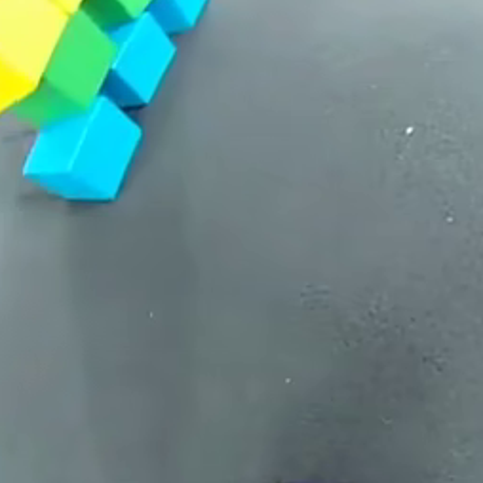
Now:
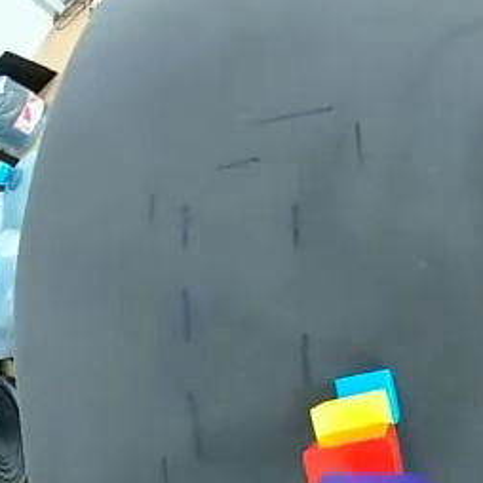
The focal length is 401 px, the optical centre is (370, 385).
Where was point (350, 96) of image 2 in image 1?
out of view
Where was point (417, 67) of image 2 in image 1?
out of view
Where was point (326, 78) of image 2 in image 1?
out of view
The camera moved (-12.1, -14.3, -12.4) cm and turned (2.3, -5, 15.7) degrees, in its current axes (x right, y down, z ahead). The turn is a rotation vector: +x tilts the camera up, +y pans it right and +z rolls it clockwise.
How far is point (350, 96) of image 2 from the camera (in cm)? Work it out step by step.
Match in image 1: out of view, so can't triangulate
Estimated depth ≈ 23.7 cm
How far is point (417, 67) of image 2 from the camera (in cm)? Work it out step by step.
Match in image 1: out of view, so can't triangulate
Estimated depth ≈ 23.1 cm
